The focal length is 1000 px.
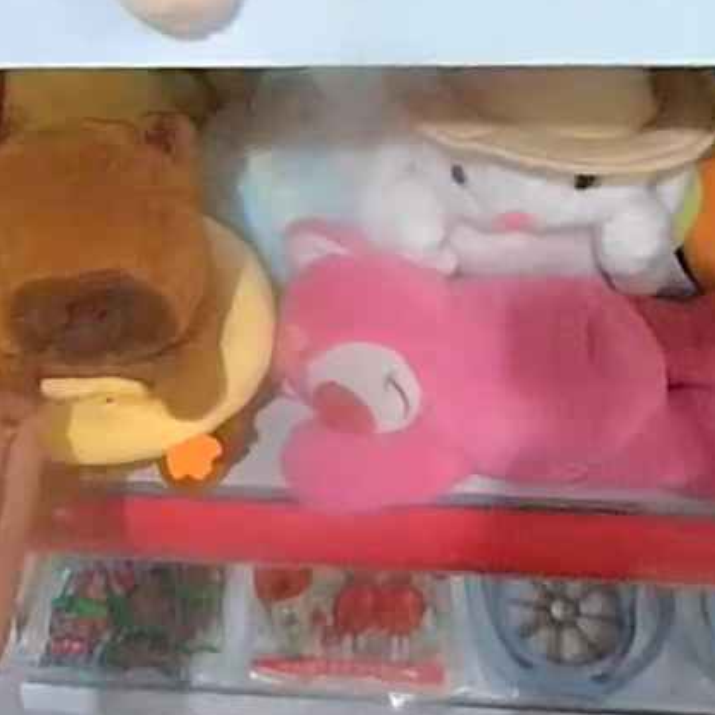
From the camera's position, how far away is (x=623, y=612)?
84.2 cm

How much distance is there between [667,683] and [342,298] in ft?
1.563

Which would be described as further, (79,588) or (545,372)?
(79,588)

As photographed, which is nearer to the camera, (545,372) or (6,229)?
(6,229)

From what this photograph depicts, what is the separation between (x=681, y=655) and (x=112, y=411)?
21.19 inches

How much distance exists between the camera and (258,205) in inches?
21.79

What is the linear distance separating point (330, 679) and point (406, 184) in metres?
0.456

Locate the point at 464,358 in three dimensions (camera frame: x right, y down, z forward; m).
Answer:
(0.056, 0.000, 0.525)

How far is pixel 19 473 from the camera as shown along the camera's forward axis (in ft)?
1.443

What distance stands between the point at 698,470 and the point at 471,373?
0.422 feet

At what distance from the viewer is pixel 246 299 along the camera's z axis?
520 millimetres

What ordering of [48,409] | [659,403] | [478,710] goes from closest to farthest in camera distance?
[48,409]
[659,403]
[478,710]

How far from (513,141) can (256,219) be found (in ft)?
0.494

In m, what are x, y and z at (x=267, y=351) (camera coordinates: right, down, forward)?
(-0.047, -0.003, 0.522)

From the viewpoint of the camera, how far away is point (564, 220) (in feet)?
1.666

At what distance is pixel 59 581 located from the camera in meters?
0.849

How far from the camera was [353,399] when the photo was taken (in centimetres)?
51.7

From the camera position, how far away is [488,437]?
0.525 m

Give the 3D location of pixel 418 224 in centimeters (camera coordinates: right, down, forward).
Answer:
(3.3, -7.1, 53.4)

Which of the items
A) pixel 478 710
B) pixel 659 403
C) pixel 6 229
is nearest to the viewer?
pixel 6 229

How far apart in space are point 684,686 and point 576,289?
0.434m

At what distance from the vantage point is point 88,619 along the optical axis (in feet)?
2.744

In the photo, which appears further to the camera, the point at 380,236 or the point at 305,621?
the point at 305,621
